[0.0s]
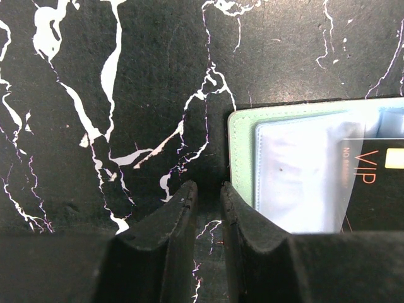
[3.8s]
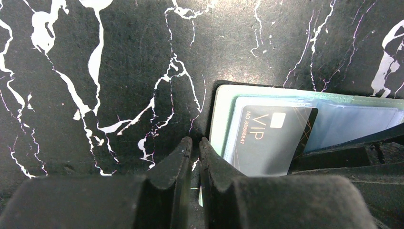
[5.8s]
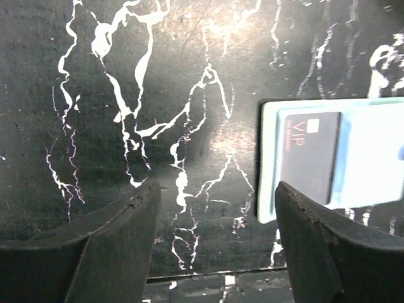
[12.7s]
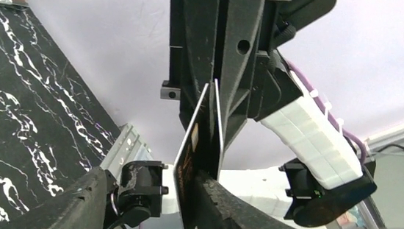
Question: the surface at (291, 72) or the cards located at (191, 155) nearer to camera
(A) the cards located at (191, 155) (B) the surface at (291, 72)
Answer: (A) the cards located at (191, 155)

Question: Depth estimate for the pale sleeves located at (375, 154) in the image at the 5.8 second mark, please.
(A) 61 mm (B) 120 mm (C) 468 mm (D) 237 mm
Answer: (D) 237 mm

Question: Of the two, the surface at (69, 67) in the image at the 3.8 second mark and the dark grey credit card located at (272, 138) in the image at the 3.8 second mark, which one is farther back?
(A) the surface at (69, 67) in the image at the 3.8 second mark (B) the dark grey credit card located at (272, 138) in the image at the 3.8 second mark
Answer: (B) the dark grey credit card located at (272, 138) in the image at the 3.8 second mark

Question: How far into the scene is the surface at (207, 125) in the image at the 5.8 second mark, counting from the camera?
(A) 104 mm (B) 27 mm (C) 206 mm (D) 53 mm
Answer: (C) 206 mm

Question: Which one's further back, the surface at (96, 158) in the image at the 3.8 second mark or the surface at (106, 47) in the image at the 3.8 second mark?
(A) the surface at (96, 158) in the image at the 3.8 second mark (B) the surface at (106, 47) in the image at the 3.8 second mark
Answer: (A) the surface at (96, 158) in the image at the 3.8 second mark

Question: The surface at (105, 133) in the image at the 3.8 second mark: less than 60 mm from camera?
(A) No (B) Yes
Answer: (A) No

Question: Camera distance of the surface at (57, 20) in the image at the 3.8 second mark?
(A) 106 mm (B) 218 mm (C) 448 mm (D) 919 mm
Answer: (A) 106 mm

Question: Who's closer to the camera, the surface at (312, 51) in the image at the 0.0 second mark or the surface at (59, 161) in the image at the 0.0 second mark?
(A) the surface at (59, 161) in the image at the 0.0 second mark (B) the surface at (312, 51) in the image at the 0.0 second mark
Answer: (B) the surface at (312, 51) in the image at the 0.0 second mark

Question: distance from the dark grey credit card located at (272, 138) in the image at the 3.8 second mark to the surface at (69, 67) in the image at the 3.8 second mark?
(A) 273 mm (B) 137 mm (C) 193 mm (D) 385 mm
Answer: (B) 137 mm

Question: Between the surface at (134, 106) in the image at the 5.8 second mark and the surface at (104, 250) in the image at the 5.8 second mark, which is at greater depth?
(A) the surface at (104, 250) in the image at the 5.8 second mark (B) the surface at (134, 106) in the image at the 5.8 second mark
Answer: (B) the surface at (134, 106) in the image at the 5.8 second mark

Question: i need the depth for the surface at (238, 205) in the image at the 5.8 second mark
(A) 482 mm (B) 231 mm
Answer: (B) 231 mm

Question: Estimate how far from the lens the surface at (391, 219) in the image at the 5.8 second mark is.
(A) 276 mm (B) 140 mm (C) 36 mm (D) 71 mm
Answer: (A) 276 mm

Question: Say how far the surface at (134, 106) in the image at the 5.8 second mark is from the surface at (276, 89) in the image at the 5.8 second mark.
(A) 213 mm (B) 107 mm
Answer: (B) 107 mm

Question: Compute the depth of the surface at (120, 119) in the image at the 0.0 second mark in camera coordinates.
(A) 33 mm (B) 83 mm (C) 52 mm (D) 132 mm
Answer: (D) 132 mm

